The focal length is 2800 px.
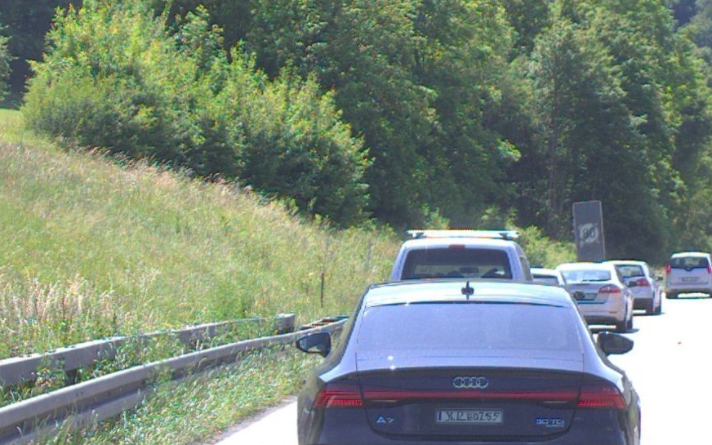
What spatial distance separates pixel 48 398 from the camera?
57.3ft

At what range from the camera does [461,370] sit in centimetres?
1427

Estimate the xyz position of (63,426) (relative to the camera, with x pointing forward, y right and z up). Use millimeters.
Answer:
(17735, -1860, -1286)

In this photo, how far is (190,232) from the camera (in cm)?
5646

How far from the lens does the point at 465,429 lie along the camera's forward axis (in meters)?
14.2

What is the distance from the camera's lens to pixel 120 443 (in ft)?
58.7

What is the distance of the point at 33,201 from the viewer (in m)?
49.8

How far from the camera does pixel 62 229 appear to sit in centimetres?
4964

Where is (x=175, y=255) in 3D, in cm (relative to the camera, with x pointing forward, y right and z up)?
(5370, -347, -62)

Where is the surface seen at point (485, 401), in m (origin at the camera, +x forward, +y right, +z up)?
(14.12, 0.65, -0.90)

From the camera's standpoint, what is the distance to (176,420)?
68.6ft

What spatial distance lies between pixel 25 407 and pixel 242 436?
24.5 feet

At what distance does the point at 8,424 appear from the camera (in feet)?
50.0
